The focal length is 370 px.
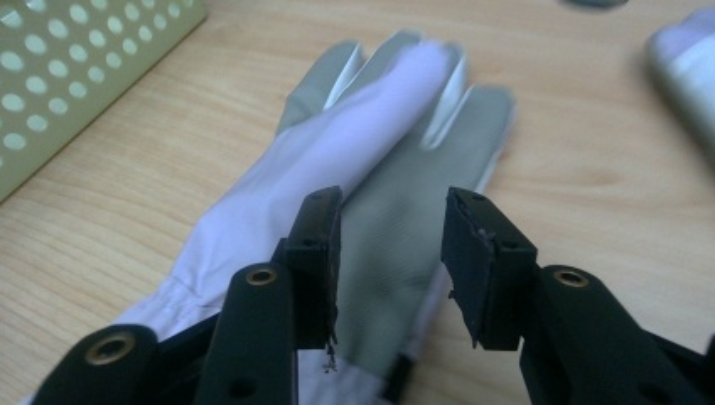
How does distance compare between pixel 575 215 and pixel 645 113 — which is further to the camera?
pixel 645 113

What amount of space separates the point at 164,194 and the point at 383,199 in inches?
4.93

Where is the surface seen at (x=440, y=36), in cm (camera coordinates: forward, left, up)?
(24.8, -5.8, 11.4)

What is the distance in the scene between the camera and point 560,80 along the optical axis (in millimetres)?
213

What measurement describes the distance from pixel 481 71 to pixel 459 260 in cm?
17.2

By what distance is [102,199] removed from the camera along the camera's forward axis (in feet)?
0.661

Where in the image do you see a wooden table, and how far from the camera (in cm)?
(591, 169), 17.8 cm

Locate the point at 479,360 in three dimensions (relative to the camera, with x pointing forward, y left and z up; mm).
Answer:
(138, -47, -59)

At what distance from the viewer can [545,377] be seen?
6.2 cm

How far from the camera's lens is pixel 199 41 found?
10.88 inches

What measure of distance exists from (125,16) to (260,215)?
0.204 m

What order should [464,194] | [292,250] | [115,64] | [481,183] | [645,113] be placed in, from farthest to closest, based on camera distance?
[115,64]
[645,113]
[481,183]
[464,194]
[292,250]

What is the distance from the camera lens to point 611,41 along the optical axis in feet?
0.744

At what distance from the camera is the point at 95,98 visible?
23.2 cm

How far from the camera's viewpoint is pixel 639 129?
0.188 metres

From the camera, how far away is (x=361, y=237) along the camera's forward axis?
0.142 m

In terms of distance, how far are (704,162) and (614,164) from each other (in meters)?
0.039

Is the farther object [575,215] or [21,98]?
[21,98]
